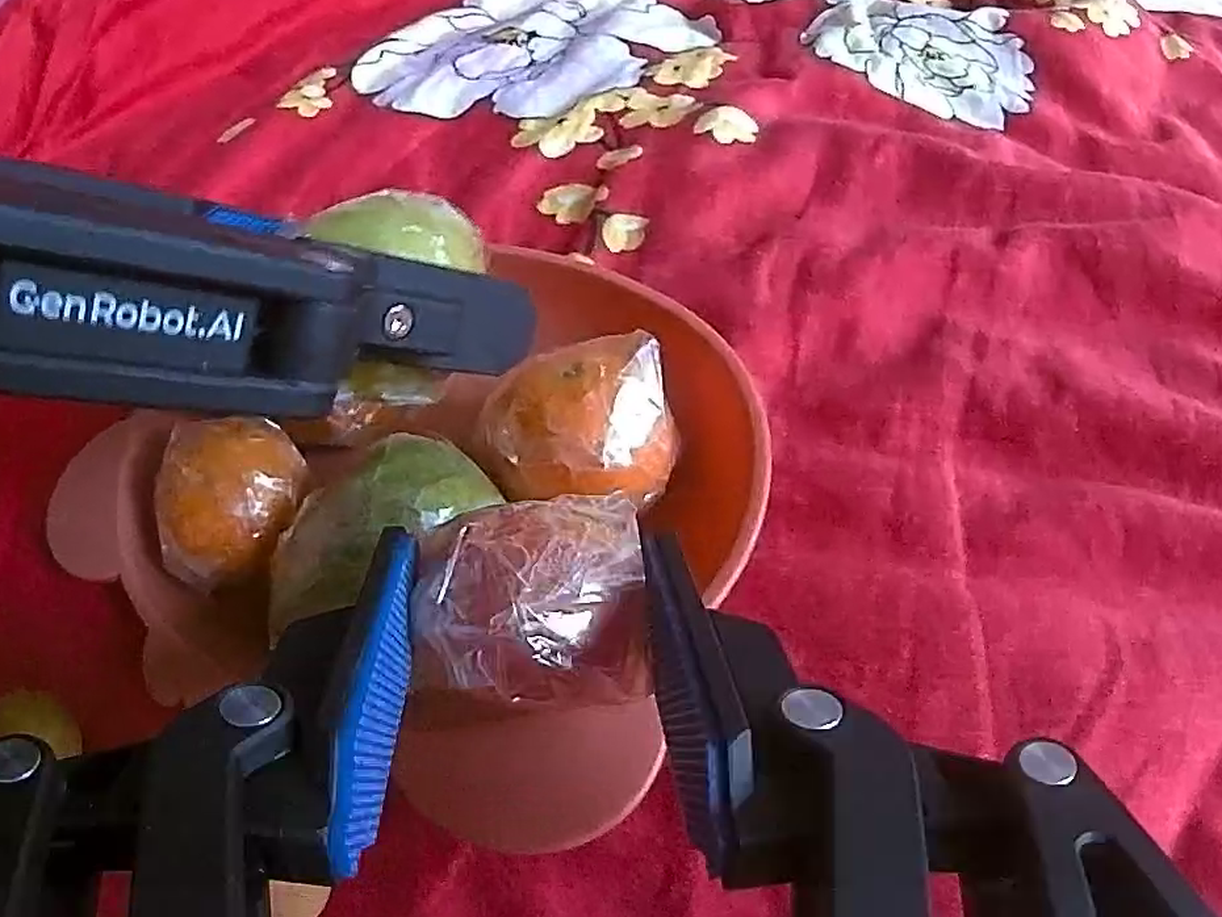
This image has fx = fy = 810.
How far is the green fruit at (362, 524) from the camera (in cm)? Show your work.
Actual span ≈ 4.5 cm
Endpoints: (272, 586), (464, 455)
Span in the image = √((464 - 272)² + (586 - 455)²) = 232 px
Depth = focal length · actual span / span in the image = 810 · 4.5 / 232 = 15.7 cm
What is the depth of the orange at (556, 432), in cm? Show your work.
Actual span ≈ 4.0 cm
Endpoints: (475, 446), (672, 414)
Span in the image = √((672 - 475)² + (446 - 414)²) = 200 px
Depth = focal length · actual span / span in the image = 810 · 4.0 / 200 = 16.2 cm
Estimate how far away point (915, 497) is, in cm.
15.3
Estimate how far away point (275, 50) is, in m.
0.390
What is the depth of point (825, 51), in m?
0.285
